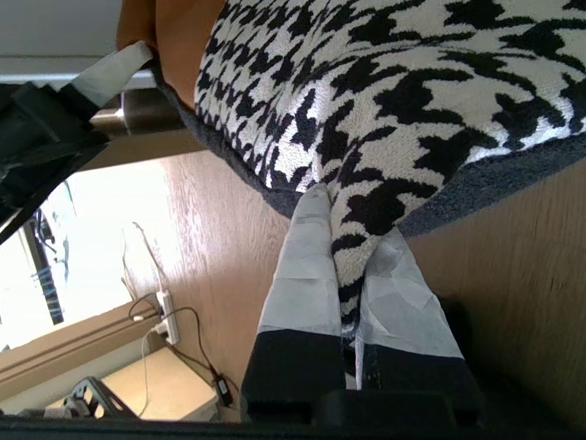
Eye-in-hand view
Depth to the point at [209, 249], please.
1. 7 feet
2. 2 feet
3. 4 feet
3

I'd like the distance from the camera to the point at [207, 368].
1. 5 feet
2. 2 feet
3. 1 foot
1

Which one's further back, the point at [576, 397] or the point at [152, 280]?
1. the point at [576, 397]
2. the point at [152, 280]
2

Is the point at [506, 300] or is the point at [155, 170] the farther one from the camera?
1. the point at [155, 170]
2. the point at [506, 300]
1

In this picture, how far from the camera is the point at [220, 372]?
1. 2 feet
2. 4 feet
2

